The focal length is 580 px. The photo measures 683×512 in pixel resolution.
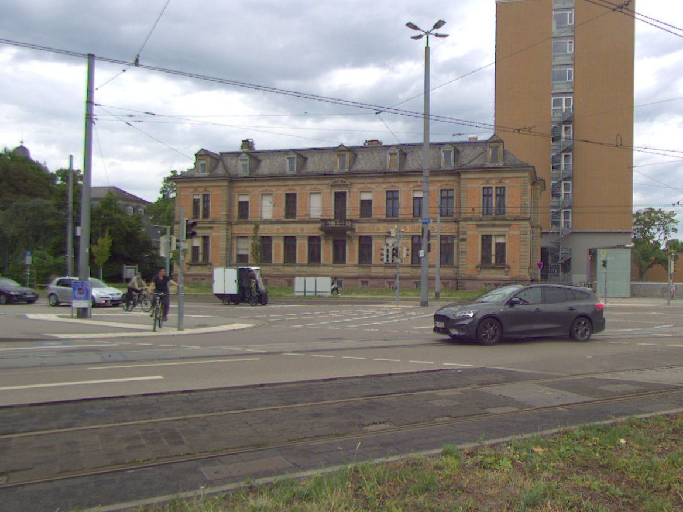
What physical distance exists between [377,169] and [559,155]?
1290 inches

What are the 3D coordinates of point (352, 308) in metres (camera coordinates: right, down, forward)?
(0.50, 2.20, 25.33)

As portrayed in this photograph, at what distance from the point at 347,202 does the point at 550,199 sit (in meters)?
33.1

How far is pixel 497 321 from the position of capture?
13431mm

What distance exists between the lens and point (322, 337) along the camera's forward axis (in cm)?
1400

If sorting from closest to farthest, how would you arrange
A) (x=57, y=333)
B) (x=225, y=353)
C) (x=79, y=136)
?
(x=225, y=353) → (x=57, y=333) → (x=79, y=136)

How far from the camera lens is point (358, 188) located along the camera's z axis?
182 ft

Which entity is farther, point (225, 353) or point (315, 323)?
point (315, 323)

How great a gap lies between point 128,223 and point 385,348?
2397 inches

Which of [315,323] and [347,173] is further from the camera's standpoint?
[347,173]

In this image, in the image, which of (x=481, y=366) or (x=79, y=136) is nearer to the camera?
(x=481, y=366)

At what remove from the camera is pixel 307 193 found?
188 feet

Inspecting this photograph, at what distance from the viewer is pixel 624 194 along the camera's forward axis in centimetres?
7106

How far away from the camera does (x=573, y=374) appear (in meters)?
8.75

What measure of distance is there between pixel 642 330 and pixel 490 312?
5.77 metres

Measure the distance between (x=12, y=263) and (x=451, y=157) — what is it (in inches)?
1747

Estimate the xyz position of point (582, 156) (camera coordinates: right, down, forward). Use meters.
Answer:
(31.63, -12.58, 73.01)

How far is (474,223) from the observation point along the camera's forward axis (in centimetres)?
5043

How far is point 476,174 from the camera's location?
1989 inches

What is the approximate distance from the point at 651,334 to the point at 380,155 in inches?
1711

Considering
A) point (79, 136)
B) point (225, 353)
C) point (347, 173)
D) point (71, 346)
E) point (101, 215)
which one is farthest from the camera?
point (101, 215)

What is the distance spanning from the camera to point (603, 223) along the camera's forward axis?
7184 cm

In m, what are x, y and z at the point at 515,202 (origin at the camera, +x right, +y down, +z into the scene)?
(15.25, -4.53, 49.23)
